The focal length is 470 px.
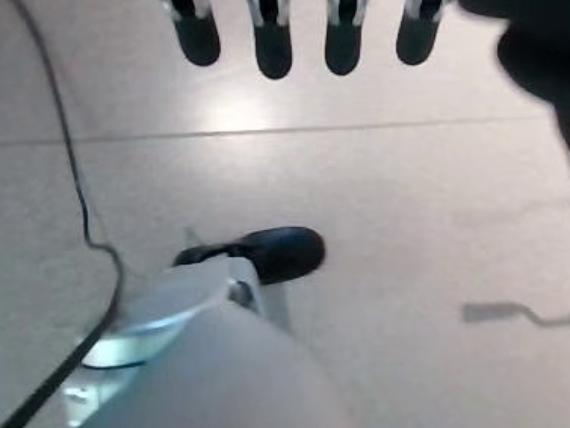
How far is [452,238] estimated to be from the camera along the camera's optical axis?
24.66 inches

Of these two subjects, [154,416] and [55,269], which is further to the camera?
[55,269]

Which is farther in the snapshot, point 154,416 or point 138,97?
point 138,97

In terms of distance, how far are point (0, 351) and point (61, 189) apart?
0.662ft

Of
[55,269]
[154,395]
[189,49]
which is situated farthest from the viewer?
[55,269]

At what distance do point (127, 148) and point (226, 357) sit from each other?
0.45 m

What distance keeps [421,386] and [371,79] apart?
418mm

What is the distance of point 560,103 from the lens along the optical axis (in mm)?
92

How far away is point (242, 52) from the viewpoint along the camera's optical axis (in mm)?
624

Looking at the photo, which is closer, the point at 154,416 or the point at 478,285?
the point at 154,416

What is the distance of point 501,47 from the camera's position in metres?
0.10

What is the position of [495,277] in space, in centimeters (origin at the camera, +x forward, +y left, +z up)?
(62.5, -28.8, -8.5)

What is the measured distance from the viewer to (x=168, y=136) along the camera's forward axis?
0.61 meters

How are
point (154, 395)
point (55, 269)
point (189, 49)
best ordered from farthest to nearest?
point (55, 269), point (154, 395), point (189, 49)

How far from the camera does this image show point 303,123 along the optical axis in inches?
24.68

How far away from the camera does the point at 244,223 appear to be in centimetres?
61.5

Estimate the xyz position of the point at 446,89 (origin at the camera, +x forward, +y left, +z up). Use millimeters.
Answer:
(644, -225, 174)

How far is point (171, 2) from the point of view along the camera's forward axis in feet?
0.47

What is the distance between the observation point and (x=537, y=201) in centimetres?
63.8

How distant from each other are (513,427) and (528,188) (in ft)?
1.08

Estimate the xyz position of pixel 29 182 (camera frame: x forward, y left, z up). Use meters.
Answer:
(0.599, 0.303, 0.039)

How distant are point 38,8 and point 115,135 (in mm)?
172

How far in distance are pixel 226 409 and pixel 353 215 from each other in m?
0.47
